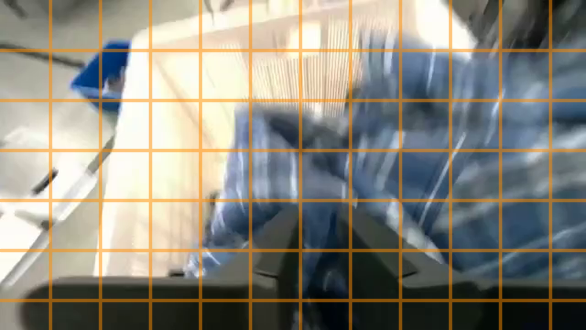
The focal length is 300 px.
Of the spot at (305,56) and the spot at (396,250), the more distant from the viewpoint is the spot at (305,56).
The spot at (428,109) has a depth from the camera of 14 cm.
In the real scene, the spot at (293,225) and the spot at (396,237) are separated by 3 cm, point to point.
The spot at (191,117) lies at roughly 39 cm from the camera.
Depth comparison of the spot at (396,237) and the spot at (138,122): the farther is the spot at (138,122).
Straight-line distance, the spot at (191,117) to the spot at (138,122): 12 cm.
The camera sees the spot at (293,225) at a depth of 8 cm.
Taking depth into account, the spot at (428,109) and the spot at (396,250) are 10 cm apart.
